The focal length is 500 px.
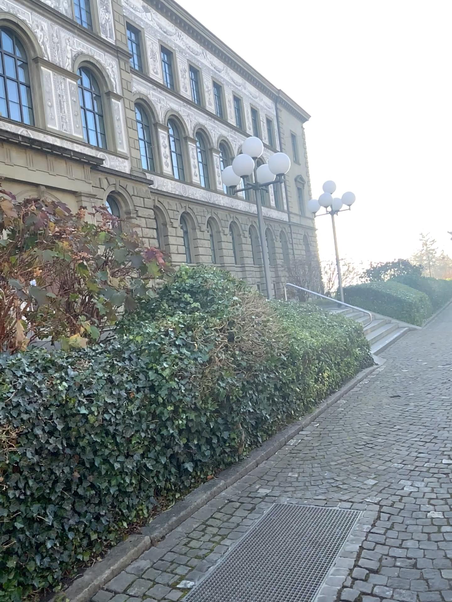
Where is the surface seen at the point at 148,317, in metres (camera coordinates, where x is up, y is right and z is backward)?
(-0.21, -0.70, -4.58)

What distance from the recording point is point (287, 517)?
3.42 meters

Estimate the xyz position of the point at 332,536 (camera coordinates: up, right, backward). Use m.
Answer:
(-1.50, 0.66, -3.09)

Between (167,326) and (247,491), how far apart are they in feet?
4.83

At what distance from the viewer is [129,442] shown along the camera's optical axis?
11.2ft

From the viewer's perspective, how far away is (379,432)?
16.2 ft

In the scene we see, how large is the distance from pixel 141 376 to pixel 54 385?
81 centimetres

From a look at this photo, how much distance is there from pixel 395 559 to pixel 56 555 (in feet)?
6.19

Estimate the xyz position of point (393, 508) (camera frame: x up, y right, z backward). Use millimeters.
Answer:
(-1455, 1145, -3400)

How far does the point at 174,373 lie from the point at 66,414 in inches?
48.3

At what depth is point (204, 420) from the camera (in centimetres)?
442

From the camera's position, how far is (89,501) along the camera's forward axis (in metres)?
3.09

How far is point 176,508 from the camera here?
3641 millimetres

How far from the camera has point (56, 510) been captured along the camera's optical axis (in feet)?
9.33

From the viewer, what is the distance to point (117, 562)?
298 centimetres

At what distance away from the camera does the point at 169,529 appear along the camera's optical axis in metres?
3.36
